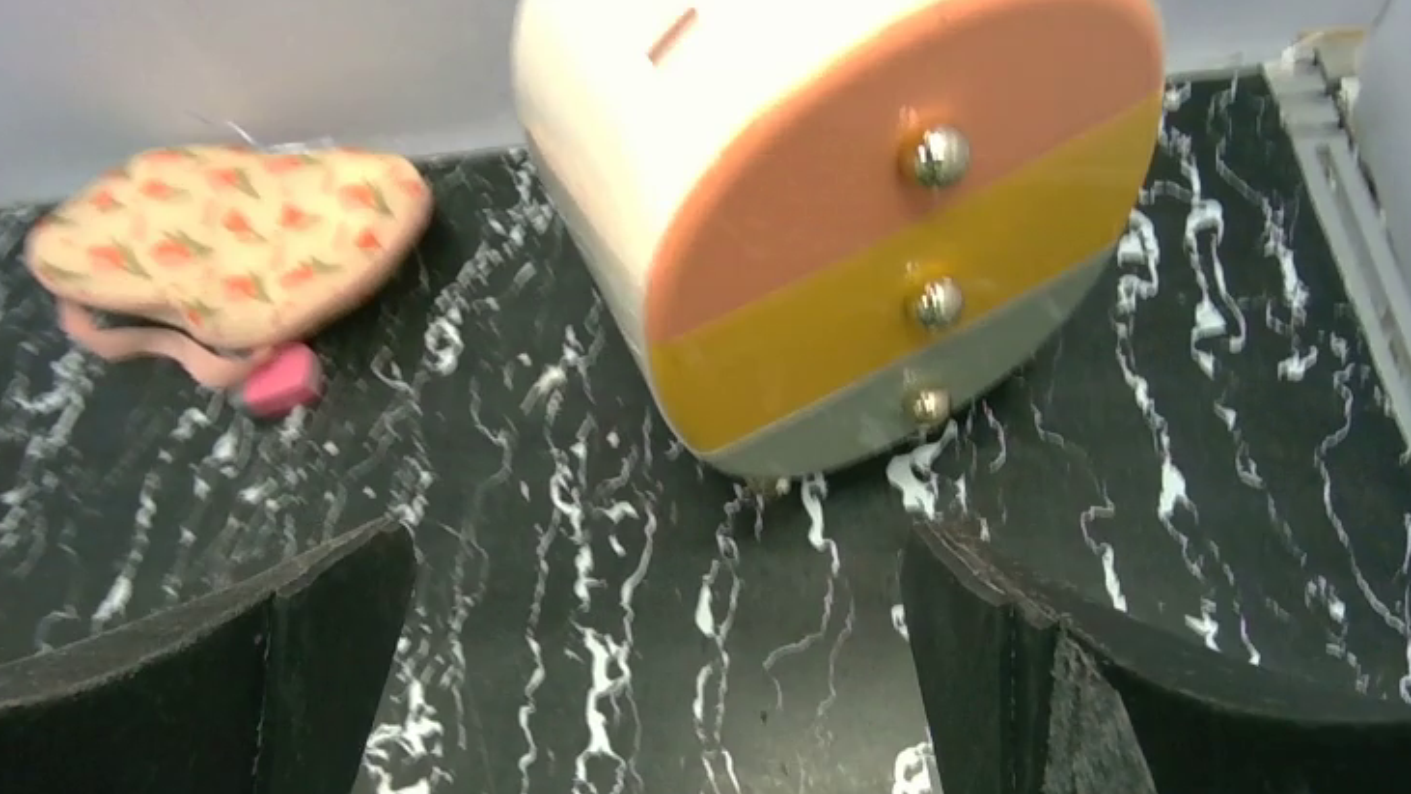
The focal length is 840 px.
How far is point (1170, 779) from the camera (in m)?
0.069
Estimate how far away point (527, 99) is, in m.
0.363
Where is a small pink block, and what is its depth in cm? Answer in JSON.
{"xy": [280, 389], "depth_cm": 53.8}
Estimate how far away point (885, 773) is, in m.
0.378
